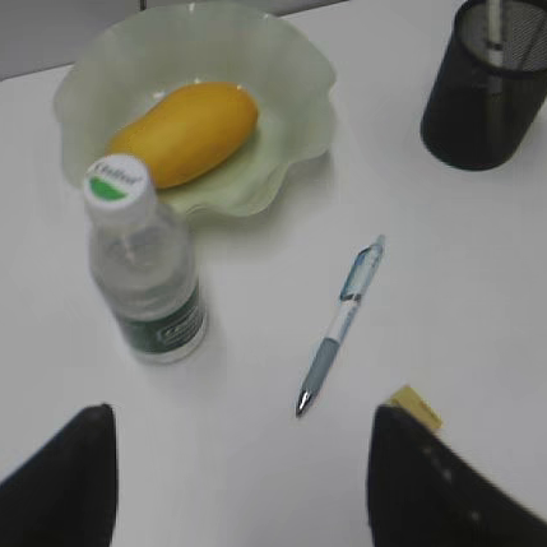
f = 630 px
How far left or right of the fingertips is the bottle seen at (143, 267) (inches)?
It's 1.9 inches left.

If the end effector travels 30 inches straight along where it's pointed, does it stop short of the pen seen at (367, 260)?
no

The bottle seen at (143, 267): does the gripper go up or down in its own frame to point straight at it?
Move the gripper down.

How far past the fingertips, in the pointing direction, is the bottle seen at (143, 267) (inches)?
Approximately 8.1 inches.

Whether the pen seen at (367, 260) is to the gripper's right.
yes

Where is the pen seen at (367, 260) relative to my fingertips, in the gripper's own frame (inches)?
Shift 3.8 inches right, 2.7 inches down and 12.8 inches forward.

